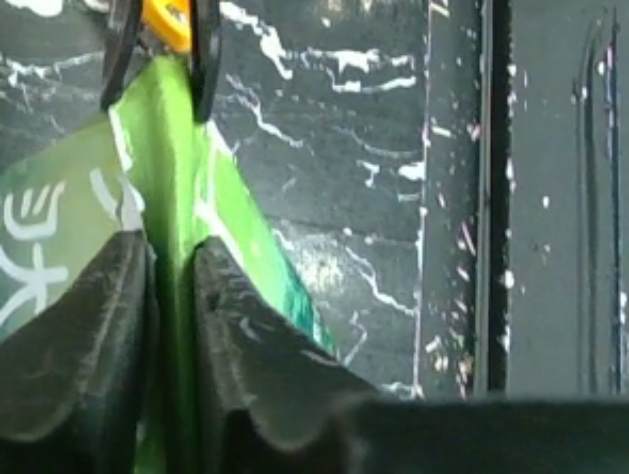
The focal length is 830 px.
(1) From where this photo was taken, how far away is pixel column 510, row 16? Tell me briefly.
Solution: Somewhere near 0.414 m.
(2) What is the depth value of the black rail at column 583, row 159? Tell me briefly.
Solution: About 0.422 m.
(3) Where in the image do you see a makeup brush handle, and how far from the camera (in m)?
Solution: I don't see any makeup brush handle in this image.
